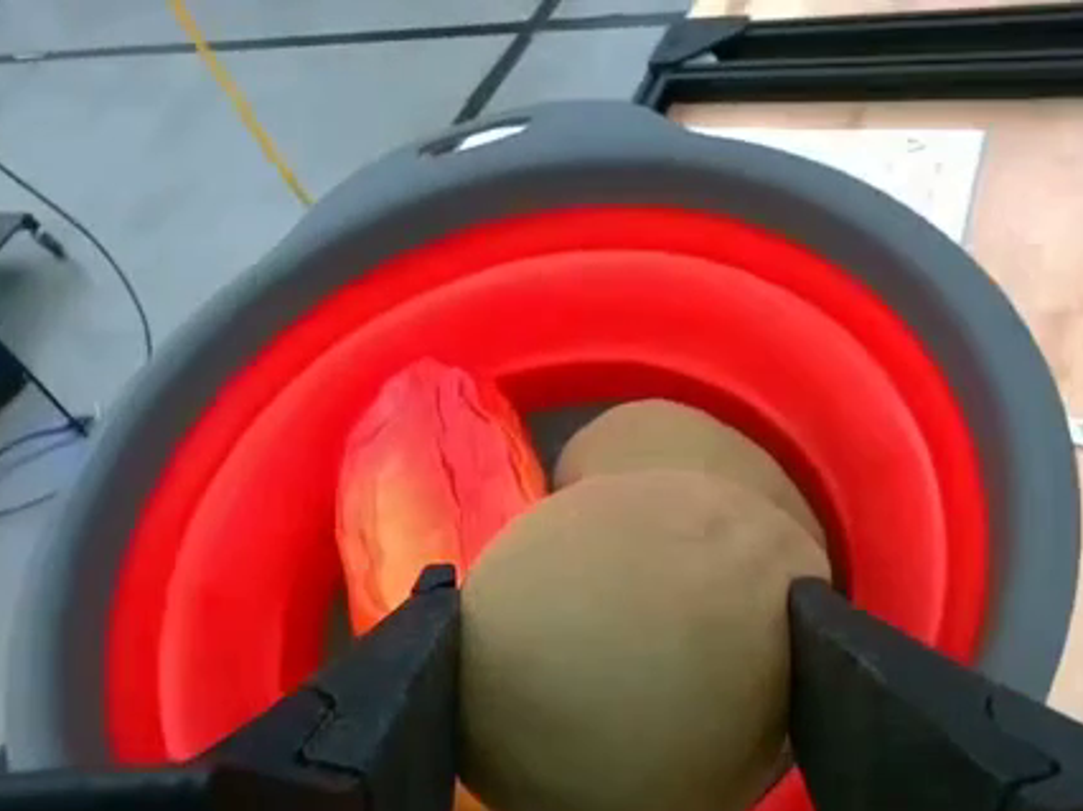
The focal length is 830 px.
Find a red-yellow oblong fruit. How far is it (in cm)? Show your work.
Position in the image: (435, 479)
Endpoints: (344, 560), (504, 400)
Span in the image = √((504 - 344)² + (560 - 400)²) = 226 px
Actual span ≈ 5.4 cm
Distance = focal length · actual span / span in the image = 830 · 5.4 / 226 = 19.8 cm
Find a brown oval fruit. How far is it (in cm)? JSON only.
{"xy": [624, 647], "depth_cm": 9.2}
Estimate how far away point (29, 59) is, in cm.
385.7
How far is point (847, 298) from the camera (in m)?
0.180
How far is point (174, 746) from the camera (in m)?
0.169
